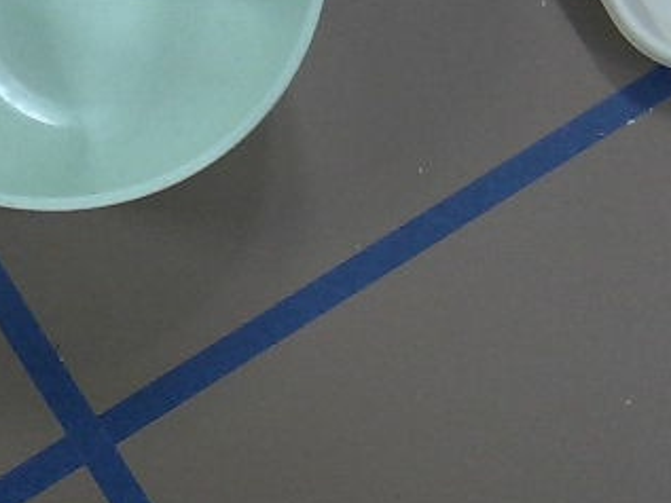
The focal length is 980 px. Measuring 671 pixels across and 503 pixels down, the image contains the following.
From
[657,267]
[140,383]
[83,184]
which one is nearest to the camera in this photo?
[83,184]

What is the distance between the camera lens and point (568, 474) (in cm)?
29.6

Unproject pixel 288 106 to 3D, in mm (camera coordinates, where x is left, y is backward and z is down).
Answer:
(14, -298, -43)

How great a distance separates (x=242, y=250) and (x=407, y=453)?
0.256 ft

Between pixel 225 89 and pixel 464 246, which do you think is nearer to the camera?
pixel 225 89

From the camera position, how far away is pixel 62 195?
0.23m

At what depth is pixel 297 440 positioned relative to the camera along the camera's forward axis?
11.32 inches

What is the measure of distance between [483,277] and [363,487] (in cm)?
7.3

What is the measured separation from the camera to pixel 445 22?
1.005 ft

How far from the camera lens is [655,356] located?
0.30 m

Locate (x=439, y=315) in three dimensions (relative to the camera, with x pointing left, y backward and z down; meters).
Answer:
(-0.031, -0.297, 0.020)

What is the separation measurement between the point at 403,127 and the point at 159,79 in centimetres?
7.4

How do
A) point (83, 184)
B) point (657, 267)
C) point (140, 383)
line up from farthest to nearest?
1. point (657, 267)
2. point (140, 383)
3. point (83, 184)

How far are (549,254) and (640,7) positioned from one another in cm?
7.9

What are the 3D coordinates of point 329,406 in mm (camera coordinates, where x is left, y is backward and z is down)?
(2, -290, 46)

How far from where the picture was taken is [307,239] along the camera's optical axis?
0.29 metres

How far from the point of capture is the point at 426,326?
29.6 cm

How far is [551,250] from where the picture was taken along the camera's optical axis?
0.30 m

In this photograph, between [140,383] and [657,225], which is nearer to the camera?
[140,383]

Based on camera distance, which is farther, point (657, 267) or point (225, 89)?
point (657, 267)

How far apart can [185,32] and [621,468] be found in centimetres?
18.3

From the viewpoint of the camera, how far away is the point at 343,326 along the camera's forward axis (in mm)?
293

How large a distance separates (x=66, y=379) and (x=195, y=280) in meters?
0.05
